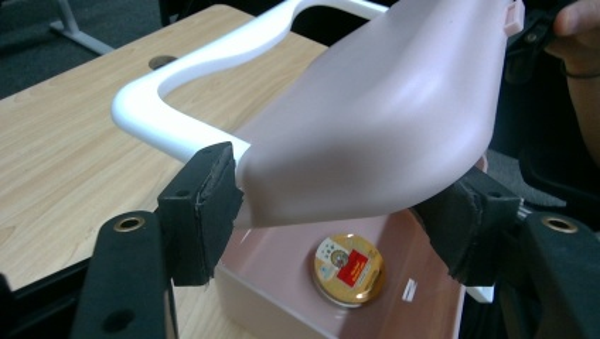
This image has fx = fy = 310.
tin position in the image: <350, 270>
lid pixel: <375, 119>
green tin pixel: No green tin visible
